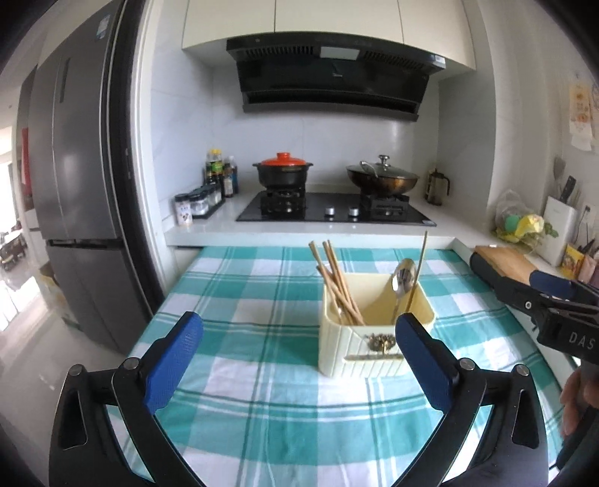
The black range hood located at (333, 75) is at a depth of 0.814m.
The black gas hob located at (335, 210) appears at a camera distance of 0.899m.
The real-world distance between the orange-lidded clay pot located at (283, 171) and the black gas hob located at (335, 210) is approximately 0.256m.
Depth-wise, of pixel (235, 351) and the orange-lidded clay pot located at (283, 171), the nearer is pixel (235, 351).
